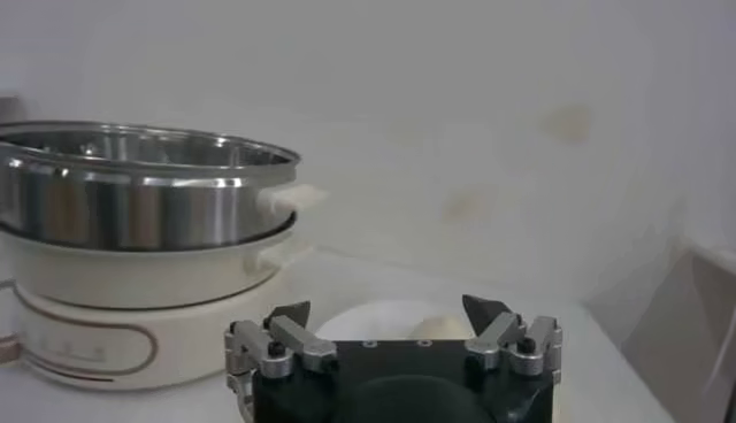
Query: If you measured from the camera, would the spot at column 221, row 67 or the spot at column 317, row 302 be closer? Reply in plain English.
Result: The spot at column 317, row 302, by the look of it.
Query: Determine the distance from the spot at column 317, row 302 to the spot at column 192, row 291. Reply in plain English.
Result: Straight line: 26.2 cm.
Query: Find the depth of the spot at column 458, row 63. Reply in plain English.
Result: 66.6 cm, roughly.
